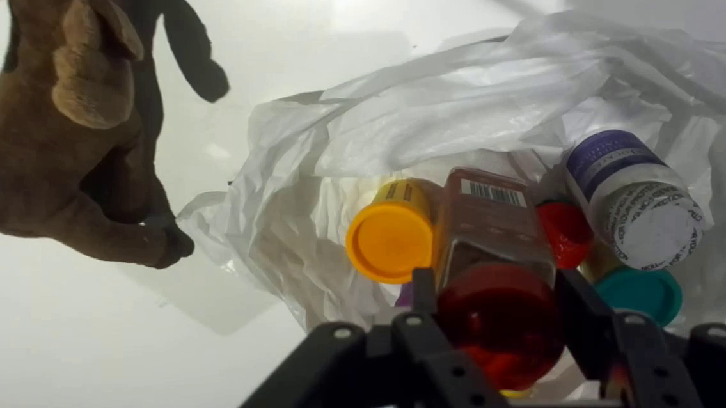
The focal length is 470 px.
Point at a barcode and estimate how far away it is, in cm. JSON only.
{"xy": [499, 194], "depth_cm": 20.9}
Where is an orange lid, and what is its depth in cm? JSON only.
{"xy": [391, 227], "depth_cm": 26.1}
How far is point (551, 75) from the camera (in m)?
0.22
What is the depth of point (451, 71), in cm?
22.1
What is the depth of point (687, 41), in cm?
23.4
